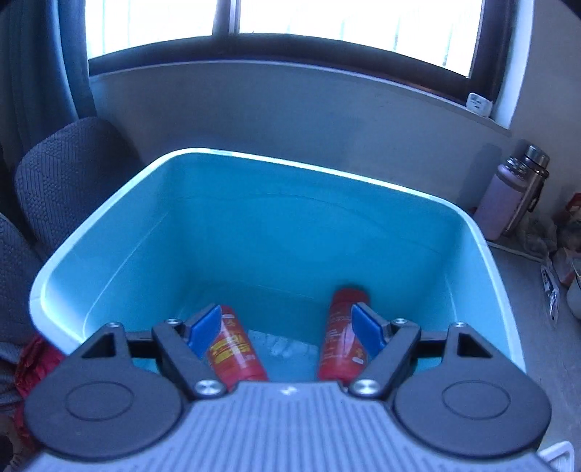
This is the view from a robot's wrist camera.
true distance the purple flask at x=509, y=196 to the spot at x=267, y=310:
53.2cm.
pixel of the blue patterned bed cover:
Not visible.
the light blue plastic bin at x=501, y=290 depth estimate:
15.1cm.
